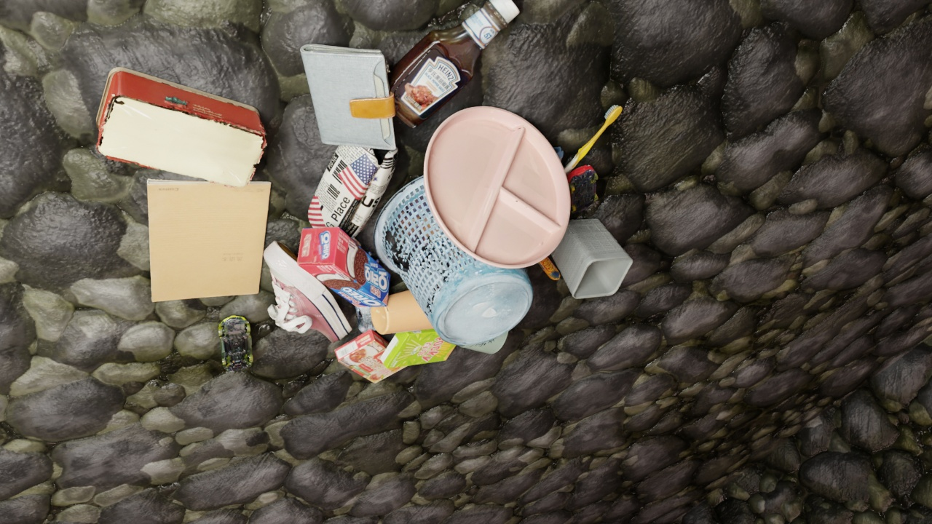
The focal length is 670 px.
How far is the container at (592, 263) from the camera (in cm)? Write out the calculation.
Edge pixels: (566, 228), (618, 290)
True size ~ 13.7 cm
Size in pixels = sqrt((618 - 566)**2 + (290 - 228)**2) = 81 px
Depth = focal length * true size / size in pixels = 670 * 13.7 / 81 = 113.3 cm
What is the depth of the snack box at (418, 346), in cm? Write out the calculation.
Edge pixels: (380, 357), (455, 344)
True size ~ 13.7 cm
Size in pixels = sqrt((455 - 380)**2 + (357 - 344)**2) = 76 px
Depth = focal length * true size / size in pixels = 670 * 13.7 / 76 = 120.8 cm
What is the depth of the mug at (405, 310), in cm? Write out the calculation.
Edge pixels: (372, 324), (427, 317)
True size ~ 9.1 cm
Size in pixels = sqrt((427 - 372)**2 + (324 - 317)**2) = 55 px
Depth = focal length * true size / size in pixels = 670 * 9.1 / 55 = 110.9 cm
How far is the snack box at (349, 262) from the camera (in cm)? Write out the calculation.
Edge pixels: (301, 233), (387, 299)
True size ~ 15.7 cm
Size in pixels = sqrt((387 - 301)**2 + (299 - 233)**2) = 108 px
Depth = focal length * true size / size in pixels = 670 * 15.7 / 108 = 97.4 cm
